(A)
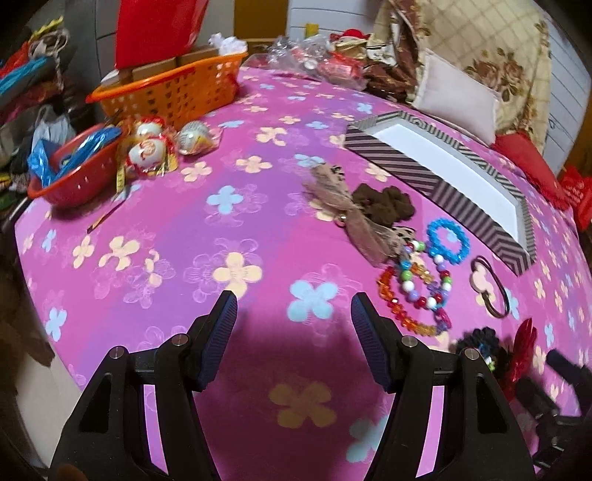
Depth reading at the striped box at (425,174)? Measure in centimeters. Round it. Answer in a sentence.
I'd estimate 24 cm.
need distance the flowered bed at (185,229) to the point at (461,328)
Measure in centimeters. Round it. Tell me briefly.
Roughly 27 cm.
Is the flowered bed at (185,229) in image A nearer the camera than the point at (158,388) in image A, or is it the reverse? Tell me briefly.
The point at (158,388) in image A, it seems.
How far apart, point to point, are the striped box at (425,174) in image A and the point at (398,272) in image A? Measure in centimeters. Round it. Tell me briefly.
Just about 15 cm.
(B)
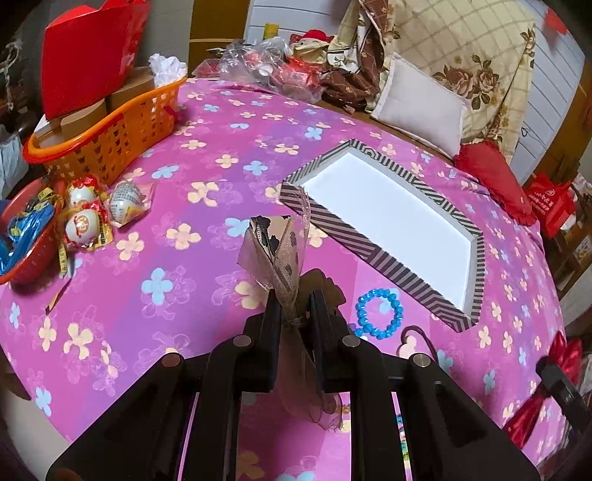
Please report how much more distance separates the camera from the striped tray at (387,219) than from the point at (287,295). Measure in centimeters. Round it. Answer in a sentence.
The gap is 24 cm.
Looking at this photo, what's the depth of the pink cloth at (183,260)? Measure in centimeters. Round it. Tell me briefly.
24 cm.
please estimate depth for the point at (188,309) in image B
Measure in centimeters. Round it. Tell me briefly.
Roughly 21 cm.
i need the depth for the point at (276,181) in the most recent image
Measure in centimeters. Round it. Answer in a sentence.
The camera is 35 cm from the point at (276,181) in the most recent image.
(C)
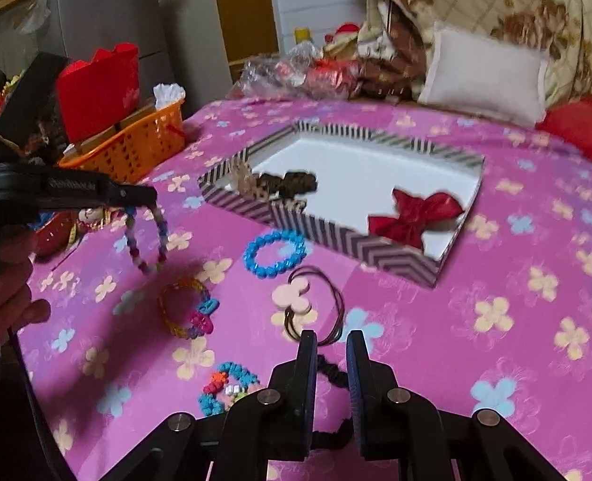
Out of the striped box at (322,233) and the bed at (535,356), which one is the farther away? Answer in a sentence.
The more distant is the striped box.
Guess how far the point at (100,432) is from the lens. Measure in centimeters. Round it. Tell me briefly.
Roughly 17 cm from the viewpoint.
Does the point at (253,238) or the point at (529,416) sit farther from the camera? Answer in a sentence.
It would be the point at (253,238).
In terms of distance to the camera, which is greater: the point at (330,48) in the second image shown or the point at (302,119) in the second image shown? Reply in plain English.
Looks like the point at (330,48) in the second image shown.
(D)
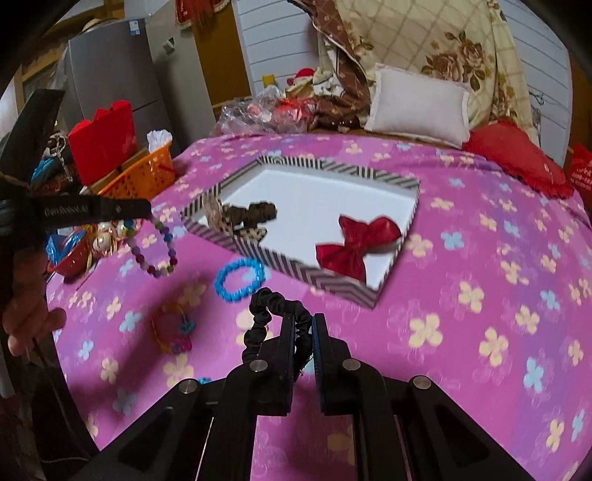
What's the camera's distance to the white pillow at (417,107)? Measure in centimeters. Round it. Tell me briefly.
Estimated at 61 cm.
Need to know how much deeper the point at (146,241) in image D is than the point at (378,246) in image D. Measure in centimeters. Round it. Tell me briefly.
Close to 10 cm.
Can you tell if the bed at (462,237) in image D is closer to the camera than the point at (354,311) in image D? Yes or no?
No
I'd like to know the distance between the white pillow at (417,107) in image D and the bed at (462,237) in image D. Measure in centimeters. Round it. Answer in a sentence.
It comes to 68 cm.
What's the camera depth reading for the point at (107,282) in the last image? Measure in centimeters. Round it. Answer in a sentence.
The depth is 31 cm.
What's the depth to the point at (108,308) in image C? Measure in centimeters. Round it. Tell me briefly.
About 28 cm.
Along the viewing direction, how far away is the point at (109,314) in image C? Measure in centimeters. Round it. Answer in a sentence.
It's about 27 cm away.
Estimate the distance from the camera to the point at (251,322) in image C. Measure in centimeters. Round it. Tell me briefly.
Depth: 24 cm.
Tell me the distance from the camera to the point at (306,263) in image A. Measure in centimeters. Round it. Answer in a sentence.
The depth is 19 cm.
